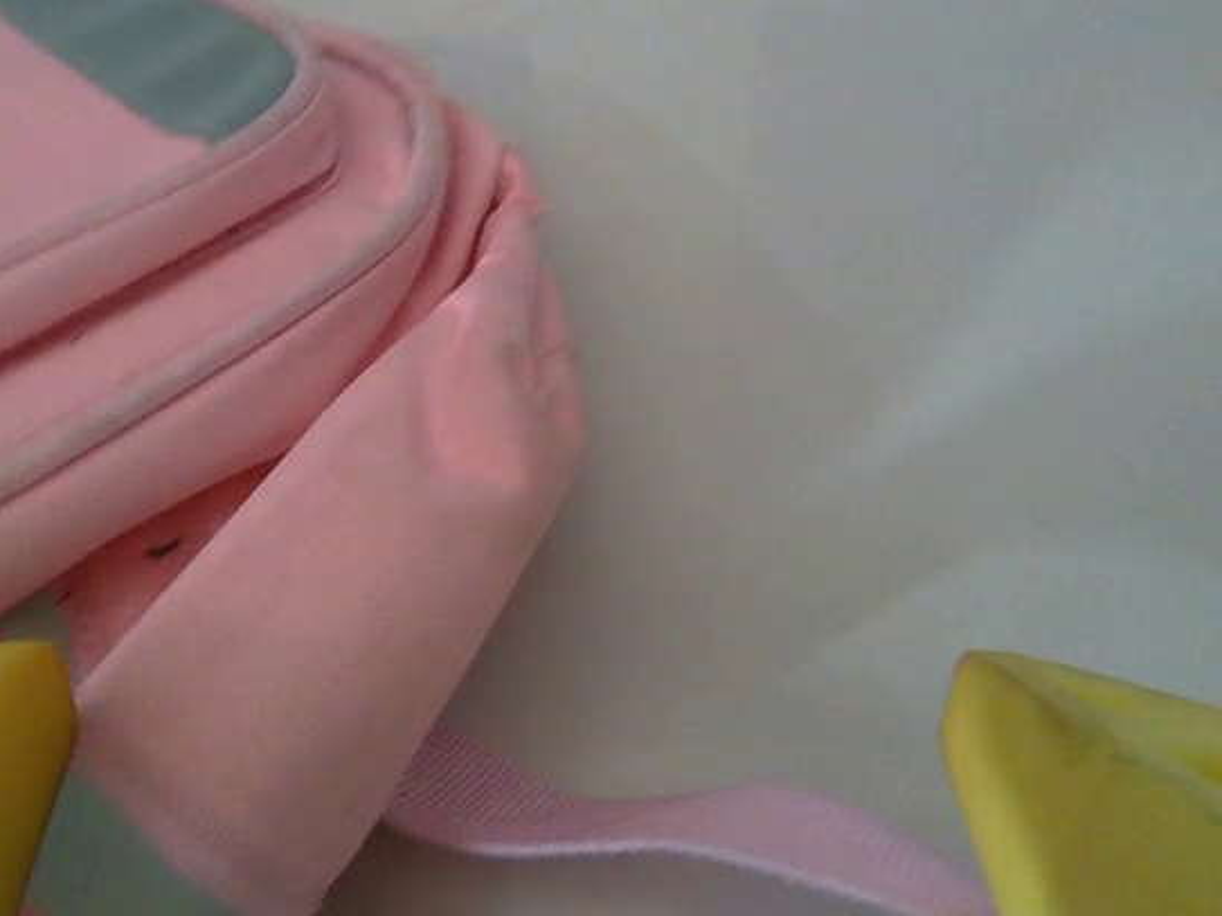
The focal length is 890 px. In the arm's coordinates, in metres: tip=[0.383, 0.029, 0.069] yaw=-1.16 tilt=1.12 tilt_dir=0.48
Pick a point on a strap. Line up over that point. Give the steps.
Strap: pixel (683, 824)
Spot straight below the gripper: (557, 798)
Offset right in the picture ≈ 0.019 m
Offset up in the picture ≈ -0.005 m
Picture right, in the arm's axes = (cos(yaw), sin(yaw)) = (cos(-1.16), sin(-1.16)) = (0.399, -0.917)
Picture up, in the arm's axes = (-sin(yaw), cos(yaw)) = (0.917, 0.399)
Move = offset right · picture right + offset up · picture up = 0.019 · (0.399, -0.917) + (-0.005) · (0.917, 0.399) = (0.003, -0.019) m
Target = tip + move = (0.383, 0.029) + (0.003, -0.019) = (0.386, 0.010) m
Length of the move = √(0.003² + (-0.019)²) = 0.019 m
Lined up before the move (within 0.02 m)? 0.019 < 0.02, so yes
